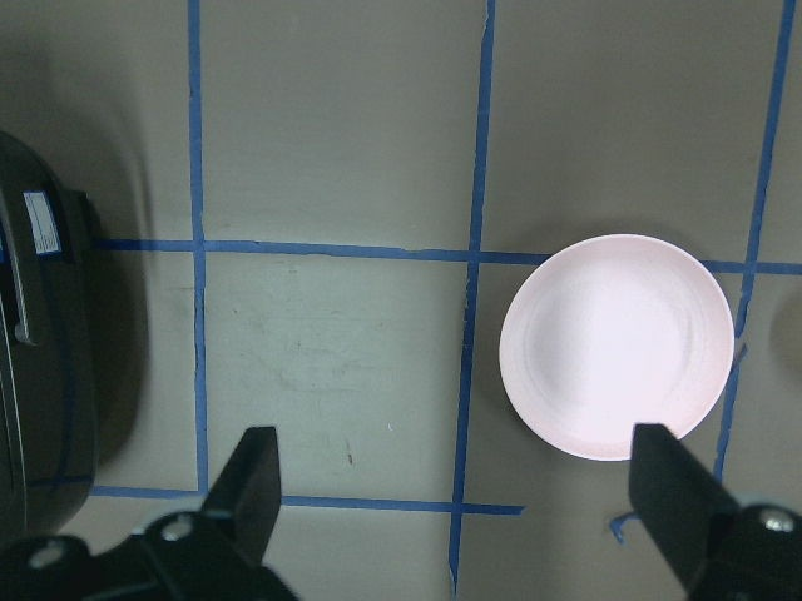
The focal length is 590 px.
[request] how far is the plate at (617,347) in front of gripper along the direction its pointing
In cm, please.
[reply] 34.9 cm
[request] Checking alignment with the plate at (617,347): does the arm go left or right?
[reply] right
